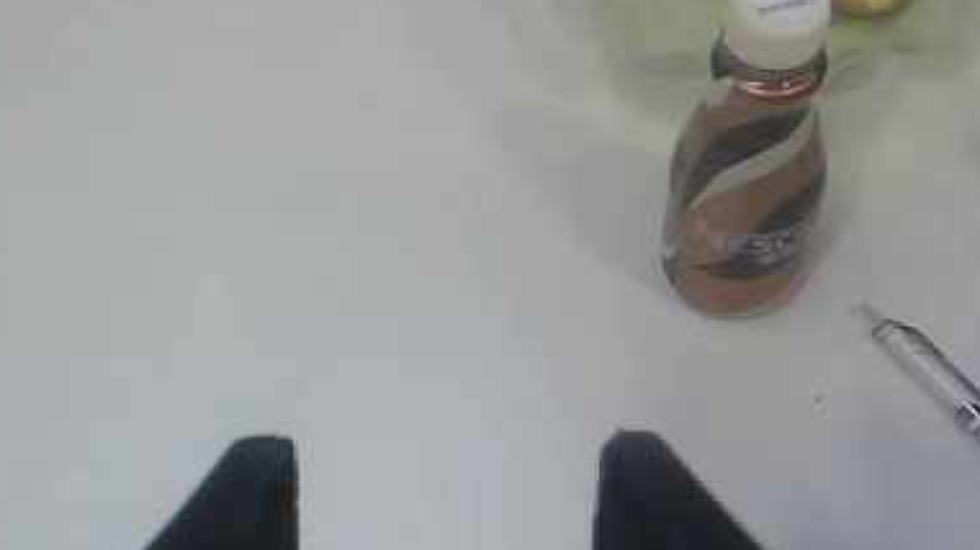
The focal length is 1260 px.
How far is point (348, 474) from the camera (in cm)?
49.7
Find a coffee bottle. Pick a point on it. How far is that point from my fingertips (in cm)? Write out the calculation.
Where the fingertips would meet: pixel (445, 525), depth ≈ 12.0 cm
Coffee bottle: pixel (747, 168), depth ≈ 44.1 cm
Forward = object depth − fingertip depth = 44.1 − 12.0 = 32.1 cm
Right of the fingertips ≈ 11.1 cm
Down from the fingertips ≈ -4.0 cm
Distance = √(forward² + right² + down²) = √(32.1² + 11.1² + (-4.0)²) = 34.2 cm
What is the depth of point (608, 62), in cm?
60.1
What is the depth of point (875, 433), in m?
0.48
